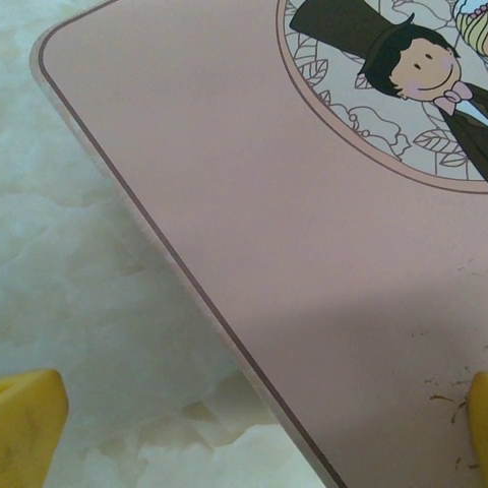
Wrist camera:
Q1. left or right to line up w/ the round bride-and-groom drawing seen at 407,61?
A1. right

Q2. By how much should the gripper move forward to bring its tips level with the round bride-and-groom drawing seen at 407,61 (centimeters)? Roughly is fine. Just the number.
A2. 7

